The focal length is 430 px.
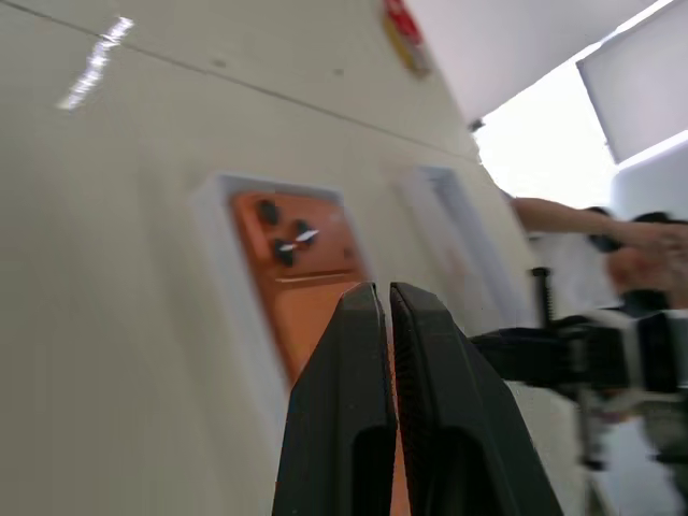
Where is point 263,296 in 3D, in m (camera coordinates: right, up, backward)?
(-0.031, -0.013, -0.164)

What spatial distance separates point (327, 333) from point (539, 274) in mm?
241

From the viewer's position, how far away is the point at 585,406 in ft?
0.81

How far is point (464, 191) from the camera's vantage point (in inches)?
16.97

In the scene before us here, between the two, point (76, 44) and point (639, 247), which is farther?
point (639, 247)

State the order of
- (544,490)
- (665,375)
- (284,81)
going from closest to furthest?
(544,490)
(665,375)
(284,81)

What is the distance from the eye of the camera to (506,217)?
0.68 meters

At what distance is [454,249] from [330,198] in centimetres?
21.7

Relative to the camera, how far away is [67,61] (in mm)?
170

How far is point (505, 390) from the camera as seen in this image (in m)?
0.07

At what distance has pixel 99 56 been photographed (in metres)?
0.18

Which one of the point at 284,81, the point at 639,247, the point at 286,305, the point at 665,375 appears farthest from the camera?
the point at 639,247

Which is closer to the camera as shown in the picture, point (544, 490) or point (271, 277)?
point (544, 490)

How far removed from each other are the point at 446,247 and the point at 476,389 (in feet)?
1.13

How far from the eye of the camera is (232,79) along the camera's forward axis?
0.25m

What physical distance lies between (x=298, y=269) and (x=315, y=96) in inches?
7.77

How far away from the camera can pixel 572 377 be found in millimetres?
252

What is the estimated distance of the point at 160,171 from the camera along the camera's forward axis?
183 millimetres

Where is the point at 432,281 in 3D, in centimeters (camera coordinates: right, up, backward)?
(7.3, -1.6, -35.1)

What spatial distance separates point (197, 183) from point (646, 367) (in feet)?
0.83

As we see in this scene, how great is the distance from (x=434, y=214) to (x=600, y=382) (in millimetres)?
204

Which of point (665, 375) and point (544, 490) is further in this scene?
point (665, 375)

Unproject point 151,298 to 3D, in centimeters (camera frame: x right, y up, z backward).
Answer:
(-7.1, -1.4, -15.5)
